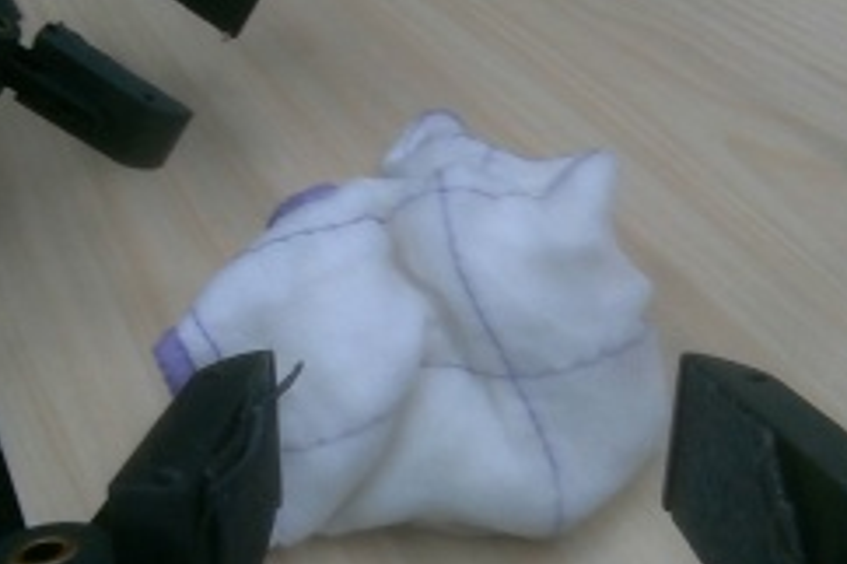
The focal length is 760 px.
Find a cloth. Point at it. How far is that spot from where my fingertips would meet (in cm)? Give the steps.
Where the fingertips would meet: pixel (464, 412), depth: about 11.2 cm
Cloth: pixel (435, 278), depth: about 16.1 cm
Ahead = object depth - fingertip depth = 16.1 - 11.2 = 4.9 cm
Right of the fingertips: about -0.2 cm
Down from the fingertips: about -2.5 cm
Total distance = sqrt(ahead^2 + right^2 + down^2) = sqrt(4.9^2 + (-0.2)^2 + (-2.5)^2) = 5.5 cm
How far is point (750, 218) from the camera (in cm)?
23.1
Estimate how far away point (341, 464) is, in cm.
15.9
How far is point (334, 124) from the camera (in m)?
0.271
